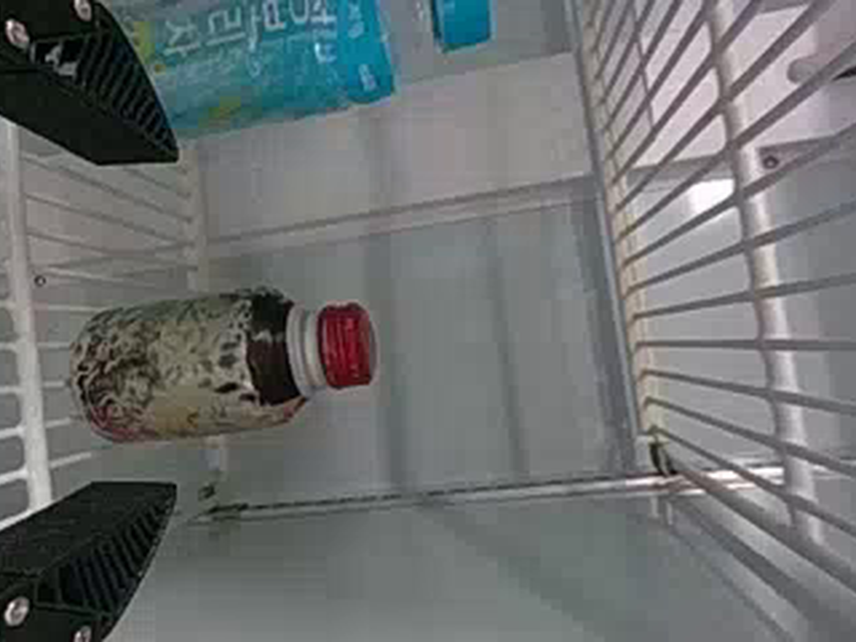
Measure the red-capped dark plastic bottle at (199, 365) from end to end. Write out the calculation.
Real size ≈ 13.4 cm
Endpoints: (70, 384), (372, 342)
Size in pixels = √((372 − 70)² + (384 − 342)²) = 305 px
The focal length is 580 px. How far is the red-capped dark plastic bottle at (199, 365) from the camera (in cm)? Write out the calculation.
Depth = focal length × real size / size in pixels = 580 × 13.4 / 305 = 25.5 cm
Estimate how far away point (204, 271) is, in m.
0.41
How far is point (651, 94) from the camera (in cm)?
27.1
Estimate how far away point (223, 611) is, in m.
0.23
